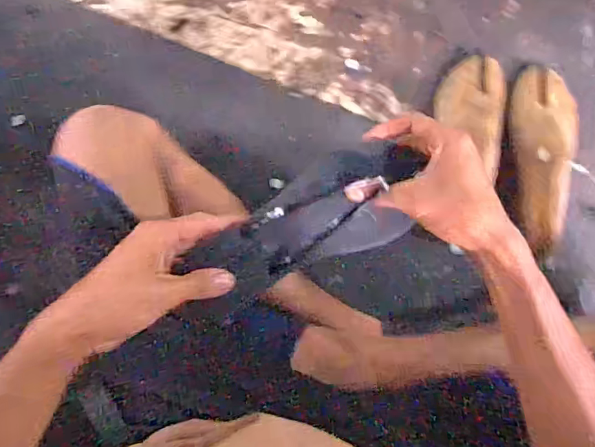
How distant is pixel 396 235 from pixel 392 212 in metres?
0.02

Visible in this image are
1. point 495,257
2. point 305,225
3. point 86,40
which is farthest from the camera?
point 86,40

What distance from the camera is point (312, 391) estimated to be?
0.46 m

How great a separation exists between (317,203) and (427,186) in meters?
0.10

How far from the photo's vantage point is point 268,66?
646mm

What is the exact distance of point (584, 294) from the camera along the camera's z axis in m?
0.61

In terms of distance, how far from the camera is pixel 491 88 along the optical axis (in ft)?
2.05

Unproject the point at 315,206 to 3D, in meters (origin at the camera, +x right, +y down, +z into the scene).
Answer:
(0.017, -0.015, 0.454)

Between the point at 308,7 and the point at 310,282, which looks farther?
the point at 308,7

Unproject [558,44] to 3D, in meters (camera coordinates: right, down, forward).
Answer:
(0.336, -0.230, 0.644)

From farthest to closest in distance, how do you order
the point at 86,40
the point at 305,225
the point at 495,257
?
1. the point at 86,40
2. the point at 305,225
3. the point at 495,257

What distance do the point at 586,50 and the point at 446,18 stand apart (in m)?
0.18

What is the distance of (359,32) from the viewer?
0.65 meters

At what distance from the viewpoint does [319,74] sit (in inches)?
25.46

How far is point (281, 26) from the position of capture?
64.6 cm

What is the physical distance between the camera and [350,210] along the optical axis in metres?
0.45

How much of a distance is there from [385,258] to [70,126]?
34.5 centimetres

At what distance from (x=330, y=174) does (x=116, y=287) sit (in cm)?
20.2

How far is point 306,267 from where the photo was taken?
1.510ft

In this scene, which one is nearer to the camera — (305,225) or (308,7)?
(305,225)

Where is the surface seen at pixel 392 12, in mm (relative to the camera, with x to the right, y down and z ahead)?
(122, -271, 649)

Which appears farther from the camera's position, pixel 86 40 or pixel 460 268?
pixel 86 40

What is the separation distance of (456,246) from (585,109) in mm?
369
